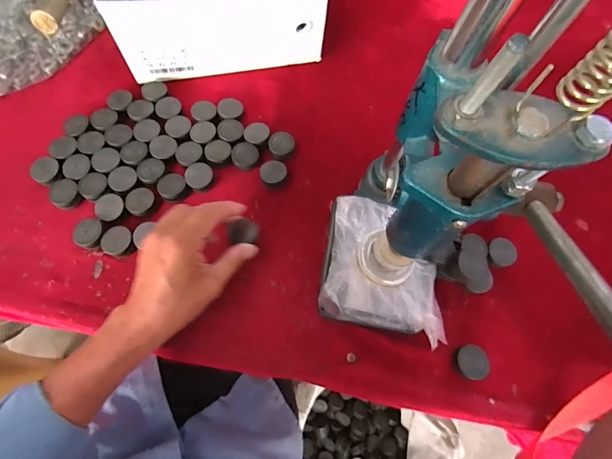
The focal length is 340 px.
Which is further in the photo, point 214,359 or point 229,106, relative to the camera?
point 229,106

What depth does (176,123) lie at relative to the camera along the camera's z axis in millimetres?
437

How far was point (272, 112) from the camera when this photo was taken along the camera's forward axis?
0.467 m

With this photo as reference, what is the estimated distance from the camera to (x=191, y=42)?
43.2 cm

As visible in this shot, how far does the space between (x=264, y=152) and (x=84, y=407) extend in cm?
32.1

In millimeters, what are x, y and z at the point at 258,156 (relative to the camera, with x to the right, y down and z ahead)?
(-61, -92, 428)

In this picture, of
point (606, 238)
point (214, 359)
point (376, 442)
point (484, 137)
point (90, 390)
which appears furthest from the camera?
point (376, 442)

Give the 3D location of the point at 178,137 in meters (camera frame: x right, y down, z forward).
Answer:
(-0.163, -0.118, 0.429)

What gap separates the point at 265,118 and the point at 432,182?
31.0 cm

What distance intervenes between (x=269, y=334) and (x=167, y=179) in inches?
8.58

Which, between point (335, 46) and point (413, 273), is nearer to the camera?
point (413, 273)

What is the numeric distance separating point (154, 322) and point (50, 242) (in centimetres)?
20.5

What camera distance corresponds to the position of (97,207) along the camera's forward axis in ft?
1.281

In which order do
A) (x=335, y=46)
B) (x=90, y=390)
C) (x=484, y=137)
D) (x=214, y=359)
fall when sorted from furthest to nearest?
(x=335, y=46), (x=214, y=359), (x=90, y=390), (x=484, y=137)

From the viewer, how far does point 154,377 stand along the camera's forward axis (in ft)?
1.381

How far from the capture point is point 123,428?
391mm

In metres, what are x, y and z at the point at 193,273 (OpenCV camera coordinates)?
(-0.100, 0.038, 0.300)

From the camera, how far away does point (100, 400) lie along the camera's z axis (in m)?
0.296

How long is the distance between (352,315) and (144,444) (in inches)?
10.95

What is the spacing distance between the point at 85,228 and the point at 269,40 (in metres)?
0.333

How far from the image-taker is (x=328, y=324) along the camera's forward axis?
14.74 inches

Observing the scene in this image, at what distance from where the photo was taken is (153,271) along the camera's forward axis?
0.994 ft

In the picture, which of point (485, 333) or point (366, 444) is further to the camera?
point (366, 444)
